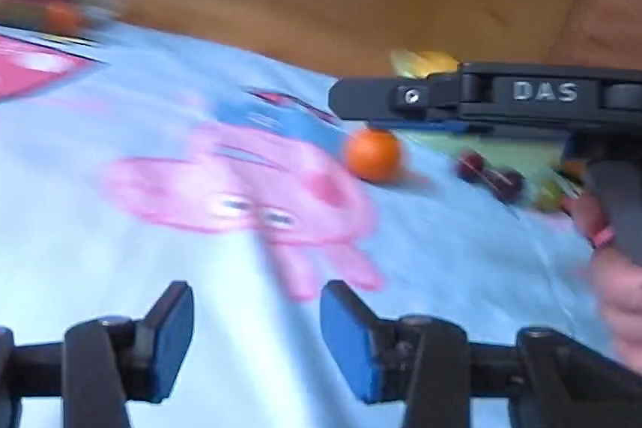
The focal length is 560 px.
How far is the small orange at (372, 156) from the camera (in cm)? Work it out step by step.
Real size ≈ 4.1 cm
Edges: (344, 156), (403, 156)
Apparent size = 403 − 344 = 59 px
Depth = focal length × real size ÷ apparent size = 560 × 4.1 ÷ 59 = 38.9 cm
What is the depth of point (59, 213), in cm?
26.5
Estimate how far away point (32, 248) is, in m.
0.238
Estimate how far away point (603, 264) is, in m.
0.212
